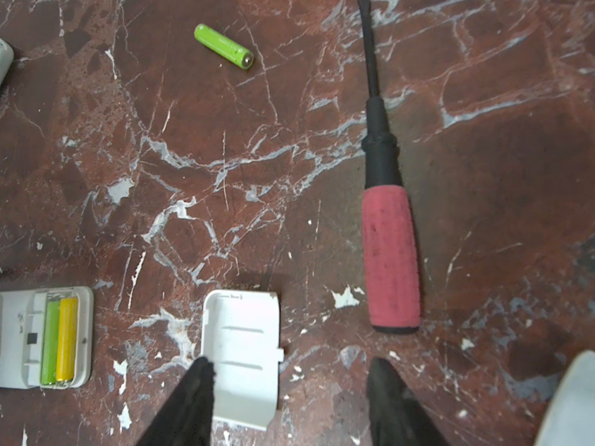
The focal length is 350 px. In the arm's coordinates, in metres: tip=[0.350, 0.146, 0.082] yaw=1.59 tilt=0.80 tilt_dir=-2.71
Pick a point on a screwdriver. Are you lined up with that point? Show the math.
Screwdriver: at (388, 224)
Spot straight below the gripper: (342, 331)
Gap right in the picture ≈ 0.026 m
Gap up in the picture ≈ 0.043 m
Picture right, in the arm's axes = (cos(yaw), sin(yaw)) = (cos(1.59), sin(1.59)) = (-0.019, 1.000)
Picture up, in the arm's axes = (-sin(yaw), cos(yaw)) = (-1.000, -0.019)
Move = gap right × picture right + gap up × picture up = 0.026 × (-0.019, 1.000) + 0.043 × (-1.000, -0.019) = (-0.043, 0.025) m
New position = tip + move = (0.350, 0.146) + (-0.043, 0.025) = (0.307, 0.171) m
Distance to move = √((-0.043)² + 0.025²) = 0.050 m
Lined up (within 0.02 m)? 0.050 ≥ 0.02, so no
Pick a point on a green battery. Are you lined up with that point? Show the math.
Green battery: at (205, 33)
Spot straight below the gripper: (342, 331)
Gap right in the picture ≈ -0.074 m
Gap up in the picture ≈ 0.156 m
Picture right, in the arm's axes = (cos(yaw), sin(yaw)) = (cos(1.59), sin(1.59)) = (-0.019, 1.000)
Picture up, in the arm's axes = (-sin(yaw), cos(yaw)) = (-1.000, -0.019)
Move = gap right × picture right + gap up × picture up = -0.074 × (-0.019, 1.000) + 0.156 × (-1.000, -0.019) = (-0.155, -0.077) m
New position = tip + move = (0.350, 0.146) + (-0.155, -0.077) = (0.195, 0.069) m
Distance to move = √((-0.155)² + (-0.077)²) = 0.173 m
Lined up (within 0.02 m)? 0.173 ≥ 0.02, so no
